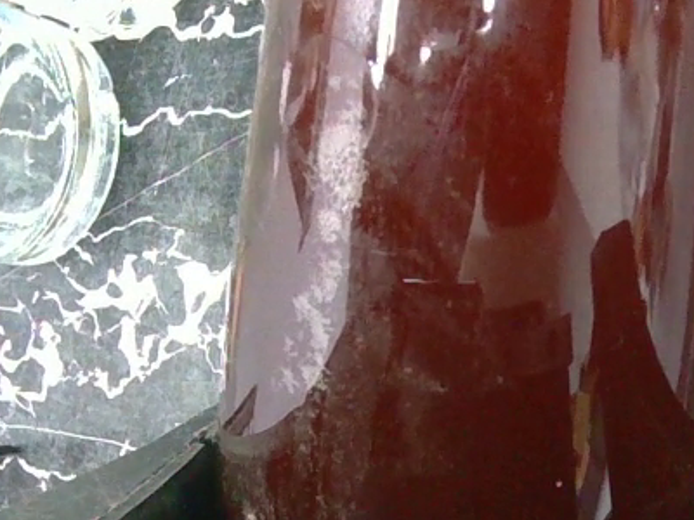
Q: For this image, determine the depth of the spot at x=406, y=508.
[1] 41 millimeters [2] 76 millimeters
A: 2
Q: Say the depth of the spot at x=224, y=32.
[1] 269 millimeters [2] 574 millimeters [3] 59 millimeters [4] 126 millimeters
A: 1
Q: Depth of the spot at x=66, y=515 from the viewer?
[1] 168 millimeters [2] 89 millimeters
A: 2
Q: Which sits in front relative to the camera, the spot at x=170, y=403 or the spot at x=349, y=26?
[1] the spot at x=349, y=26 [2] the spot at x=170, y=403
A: 1
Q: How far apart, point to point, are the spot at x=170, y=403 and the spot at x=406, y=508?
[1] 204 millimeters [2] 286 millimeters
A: 1
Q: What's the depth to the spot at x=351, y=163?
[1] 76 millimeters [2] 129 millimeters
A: 1
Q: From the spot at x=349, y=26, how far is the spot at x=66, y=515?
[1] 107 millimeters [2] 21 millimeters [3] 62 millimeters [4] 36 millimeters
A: 3
